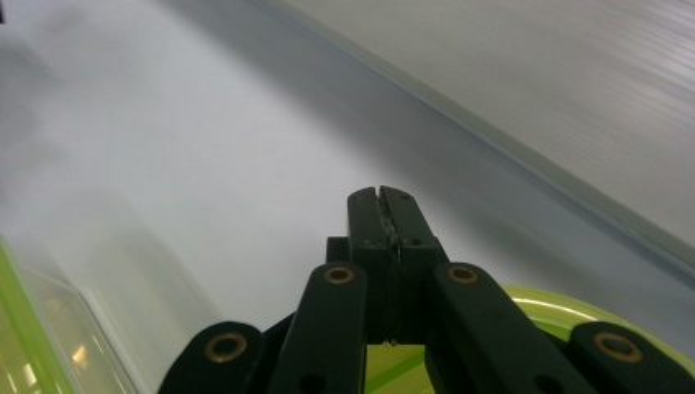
Q: Can you tell if pixel (182,215) is closer to the camera than pixel (308,299)?
(A) Yes
(B) No
A: B
Q: How far off is pixel (169,107) from whoever took this picture?
(A) 0.096m
(B) 0.460m
(C) 0.210m
A: C
Q: How far is pixel (241,64) to pixel (308,299)?
(A) 0.042m
(B) 0.190m
(C) 0.089m
(D) 0.020m
A: B
Q: Estimate the distance that separates pixel (169,107) and pixel (186,35).
(A) 0.058m
(B) 0.036m
A: A
Q: For this image, determine the depth of pixel (186,35).
(A) 0.233m
(B) 0.079m
(C) 0.136m
(D) 0.400m
A: A
